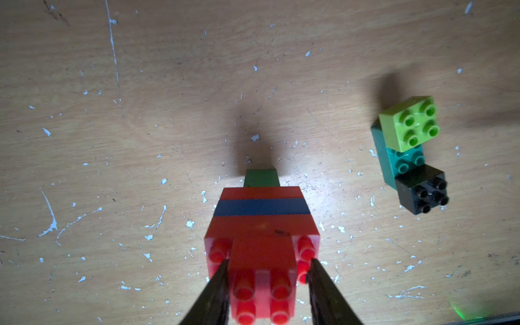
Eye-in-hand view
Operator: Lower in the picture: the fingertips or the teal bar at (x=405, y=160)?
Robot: the fingertips
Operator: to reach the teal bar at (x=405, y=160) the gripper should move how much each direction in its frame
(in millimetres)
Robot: right by 132 mm, up by 14 mm, forward by 93 mm
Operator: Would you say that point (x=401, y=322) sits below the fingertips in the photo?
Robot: yes
